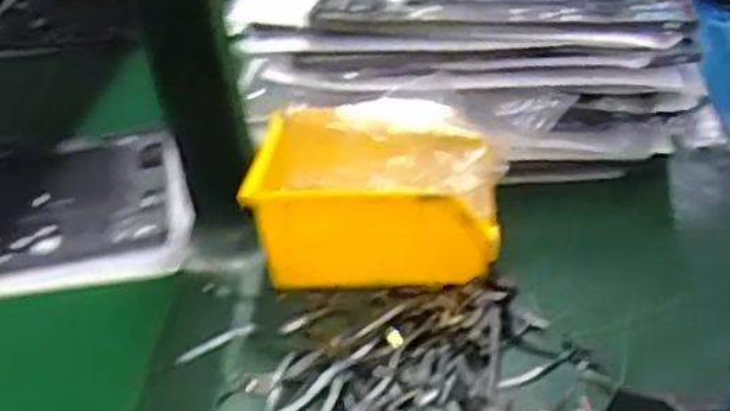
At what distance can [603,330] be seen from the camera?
0.470 metres

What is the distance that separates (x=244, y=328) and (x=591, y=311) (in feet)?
0.644

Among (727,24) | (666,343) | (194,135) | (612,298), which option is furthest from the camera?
(727,24)

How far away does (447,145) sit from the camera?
1.709 ft

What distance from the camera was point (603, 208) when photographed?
23.14 inches

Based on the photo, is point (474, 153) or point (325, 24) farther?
point (325, 24)

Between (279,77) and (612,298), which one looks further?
(279,77)

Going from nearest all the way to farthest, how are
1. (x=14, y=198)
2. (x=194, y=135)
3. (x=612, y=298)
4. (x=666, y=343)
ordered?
(x=666, y=343) < (x=612, y=298) < (x=194, y=135) < (x=14, y=198)

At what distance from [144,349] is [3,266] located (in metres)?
0.102

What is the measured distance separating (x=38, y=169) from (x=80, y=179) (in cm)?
3.4

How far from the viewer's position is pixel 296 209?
479 millimetres

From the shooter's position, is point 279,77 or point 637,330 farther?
point 279,77

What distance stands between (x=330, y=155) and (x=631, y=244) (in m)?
0.207

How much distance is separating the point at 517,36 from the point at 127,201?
0.294m

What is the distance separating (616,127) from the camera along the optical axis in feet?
1.835

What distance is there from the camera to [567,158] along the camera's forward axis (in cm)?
57.5

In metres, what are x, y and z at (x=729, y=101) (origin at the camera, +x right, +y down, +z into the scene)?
(0.501, -0.145, 1.141)

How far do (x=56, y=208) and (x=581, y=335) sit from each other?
1.257ft

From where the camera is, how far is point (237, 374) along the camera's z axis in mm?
459

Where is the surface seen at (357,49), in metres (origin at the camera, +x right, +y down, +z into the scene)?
(-0.005, -0.103, 0.574)

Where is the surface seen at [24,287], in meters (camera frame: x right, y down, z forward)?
(-0.209, 0.051, 0.560)

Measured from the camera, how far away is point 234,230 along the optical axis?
55.5 centimetres

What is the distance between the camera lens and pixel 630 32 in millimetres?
535
